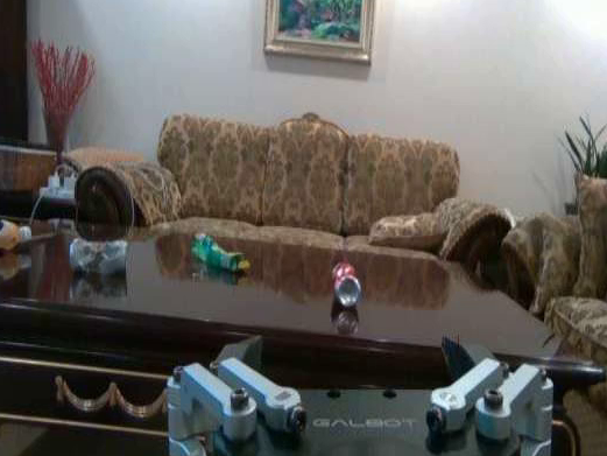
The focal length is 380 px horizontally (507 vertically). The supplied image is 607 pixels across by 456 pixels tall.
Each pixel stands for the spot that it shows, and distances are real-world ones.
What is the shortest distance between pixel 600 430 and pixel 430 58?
6.998ft

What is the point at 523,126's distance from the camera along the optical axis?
8.733 feet

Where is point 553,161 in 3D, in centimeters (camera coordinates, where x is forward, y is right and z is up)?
(265.6, 187.0, 37.3)

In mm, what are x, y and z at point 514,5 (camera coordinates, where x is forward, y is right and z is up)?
(2608, 1539, 1220)

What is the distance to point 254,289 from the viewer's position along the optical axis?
37.45 inches

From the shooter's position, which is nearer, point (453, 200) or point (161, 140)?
point (453, 200)

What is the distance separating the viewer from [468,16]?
265.0cm

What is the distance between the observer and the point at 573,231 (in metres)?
1.51

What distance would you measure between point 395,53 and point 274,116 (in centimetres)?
96.8

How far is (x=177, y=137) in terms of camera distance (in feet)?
8.69

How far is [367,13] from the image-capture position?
271.9 cm

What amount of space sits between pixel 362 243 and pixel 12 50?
2.76 metres

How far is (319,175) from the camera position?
2541mm

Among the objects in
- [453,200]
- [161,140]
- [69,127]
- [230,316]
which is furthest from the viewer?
[69,127]

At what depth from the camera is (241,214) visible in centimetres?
256.2

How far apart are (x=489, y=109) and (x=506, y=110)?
0.12 meters

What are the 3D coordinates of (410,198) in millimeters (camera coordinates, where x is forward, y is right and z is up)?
(2431, 708, 147)

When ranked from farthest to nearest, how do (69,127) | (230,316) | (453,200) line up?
(69,127) → (453,200) → (230,316)

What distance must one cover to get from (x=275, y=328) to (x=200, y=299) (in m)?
0.22

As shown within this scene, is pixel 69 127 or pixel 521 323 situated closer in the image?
pixel 521 323

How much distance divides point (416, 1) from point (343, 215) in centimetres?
131.5

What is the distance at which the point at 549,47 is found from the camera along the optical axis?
2602mm

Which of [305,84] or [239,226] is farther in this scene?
[305,84]
